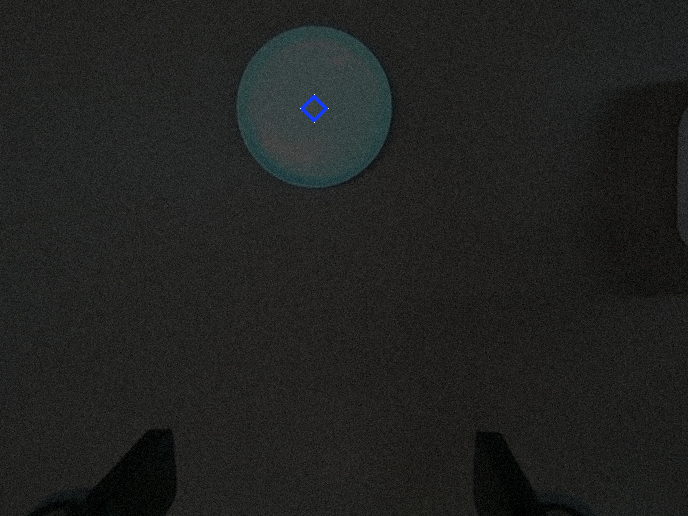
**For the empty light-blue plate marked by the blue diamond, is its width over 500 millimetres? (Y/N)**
N.

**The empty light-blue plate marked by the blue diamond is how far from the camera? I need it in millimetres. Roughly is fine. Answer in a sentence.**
The distance from the camera to the empty light-blue plate marked by the blue diamond is 613 millimetres.

